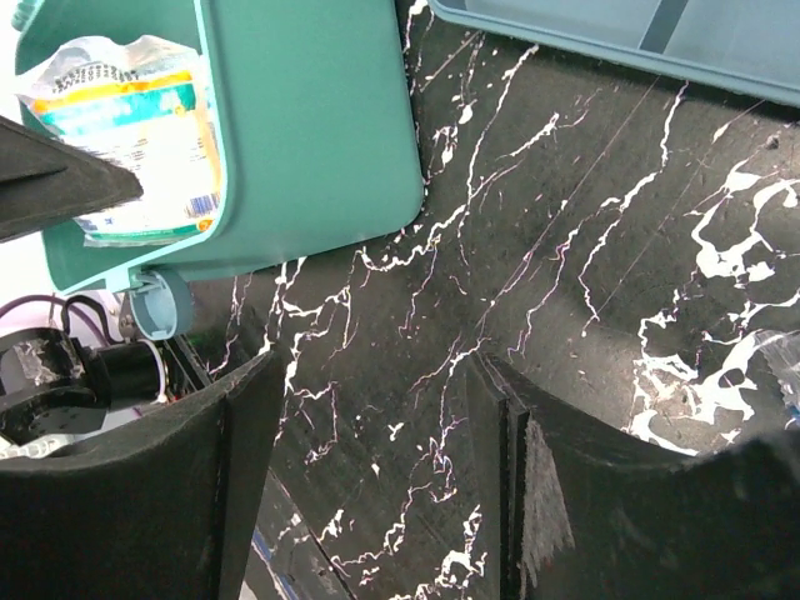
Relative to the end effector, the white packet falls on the left.
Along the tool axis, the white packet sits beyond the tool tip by fifteen centimetres.
